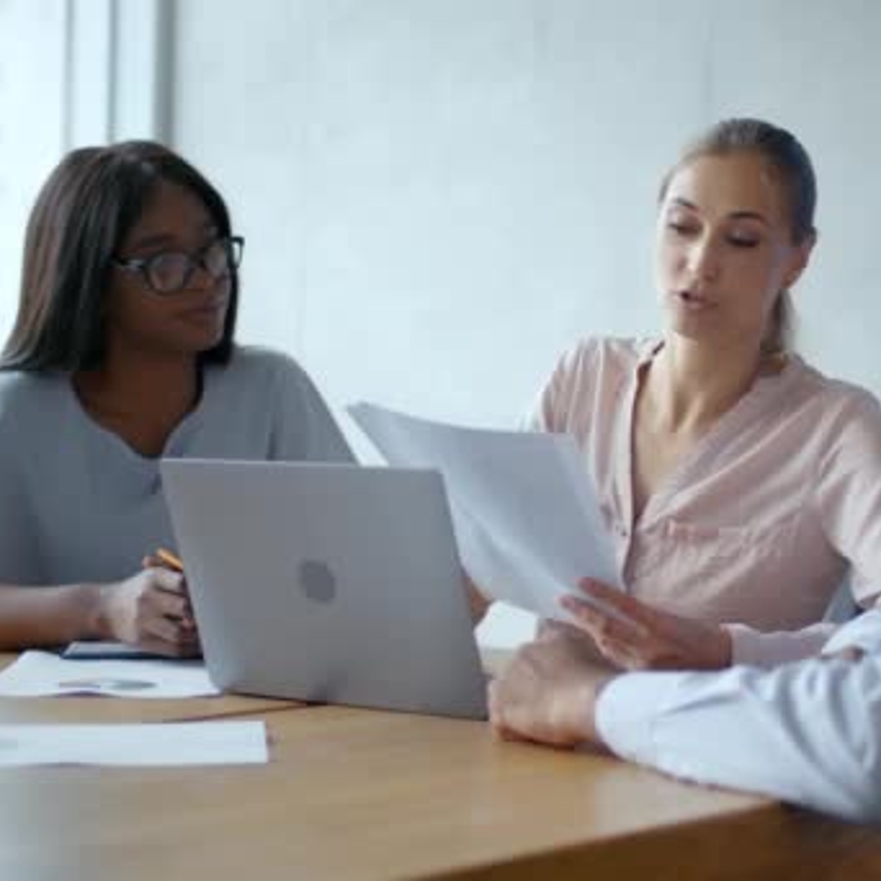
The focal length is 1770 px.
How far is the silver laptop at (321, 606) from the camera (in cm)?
164.6
